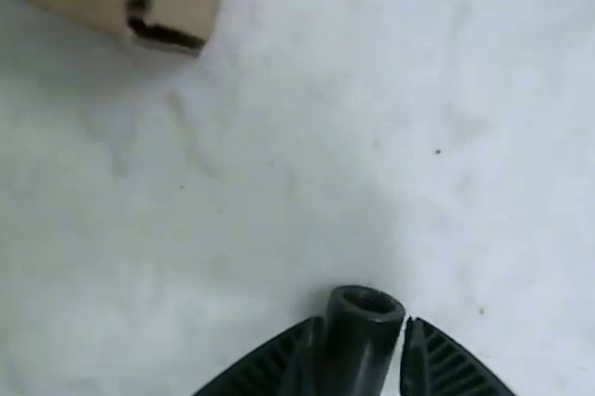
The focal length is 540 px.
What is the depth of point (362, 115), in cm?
12.5
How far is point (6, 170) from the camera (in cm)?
12.6
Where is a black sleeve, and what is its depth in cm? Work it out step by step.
Pixel: (349, 385)
Endpoints: (313, 352), (385, 377)
Size in pixels = sqrt((385 - 313)^2 + (377 - 352)^2) = 76 px
Physical size ≈ 1.8 cm
Distance from the camera = focal length * physical size / size in pixels = 540 * 1.8 / 76 = 12.8 cm
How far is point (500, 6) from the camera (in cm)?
11.5
